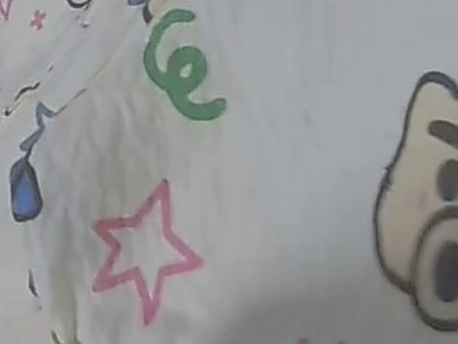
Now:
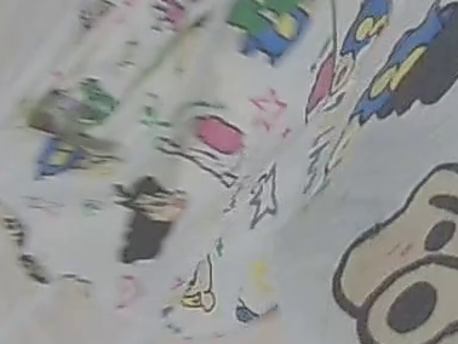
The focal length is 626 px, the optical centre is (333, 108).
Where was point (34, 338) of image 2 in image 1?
out of view
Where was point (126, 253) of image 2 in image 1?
out of view
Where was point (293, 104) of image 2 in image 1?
out of view
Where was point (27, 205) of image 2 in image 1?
out of view
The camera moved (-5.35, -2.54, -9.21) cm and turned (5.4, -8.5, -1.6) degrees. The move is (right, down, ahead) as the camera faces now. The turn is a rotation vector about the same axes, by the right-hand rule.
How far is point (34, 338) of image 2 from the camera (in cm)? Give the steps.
Match in image 1: out of view, so can't triangulate
Estimated depth ≈ 46.1 cm
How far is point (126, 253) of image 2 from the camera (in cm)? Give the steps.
Match in image 1: out of view, so can't triangulate
Estimated depth ≈ 35.7 cm
